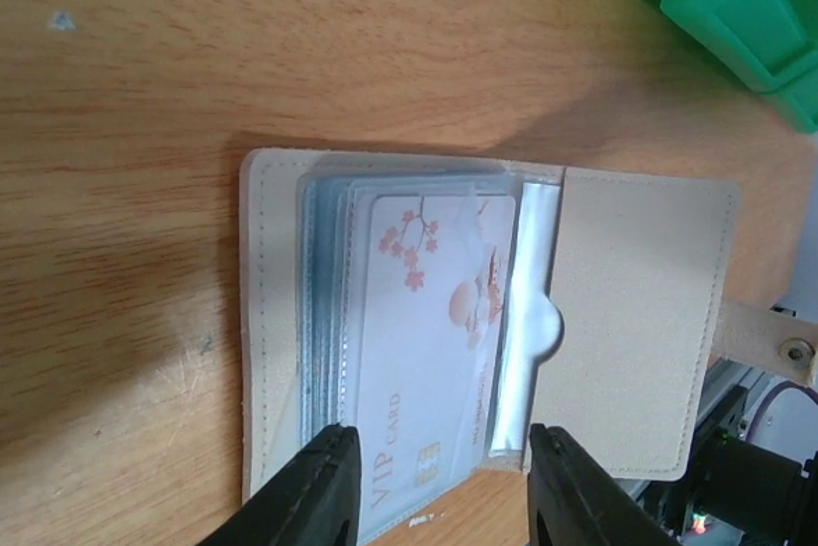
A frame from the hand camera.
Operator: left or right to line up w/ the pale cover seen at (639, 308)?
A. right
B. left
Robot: A
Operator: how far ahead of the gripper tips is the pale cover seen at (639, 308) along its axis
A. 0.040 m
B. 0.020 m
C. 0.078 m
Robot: C
